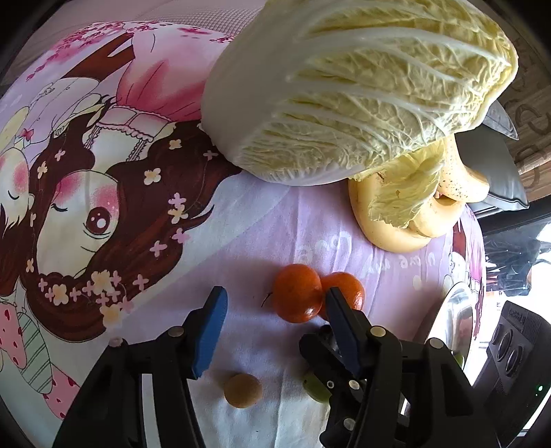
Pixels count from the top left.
Input: The surface at (195, 159) or the surface at (98, 263): which one is farther away from the camera?
Output: the surface at (195, 159)
Input: Compute the norm of the vector from the surface at (277, 108) to the surface at (98, 263). Use m. No need to be exact.
Output: about 0.14 m
Input: Compared with the surface at (277, 108), is the surface at (326, 389) farther from the camera?
Output: yes
Input: How much distance lies between the surface at (195, 159) and the surface at (173, 218), point to point (m)? No need to be exact.
Output: about 0.05 m
Input: Which is further into the scene, the surface at (173, 218) or the surface at (367, 138)?
Output: the surface at (173, 218)
Input: Depth to the surface at (222, 311), please. Use m. No need to be exact.
Output: about 0.11 m
Input: How much distance lies between the surface at (367, 138) and the surface at (326, 389), point to point (m)? No need to be exact.
Output: about 0.15 m
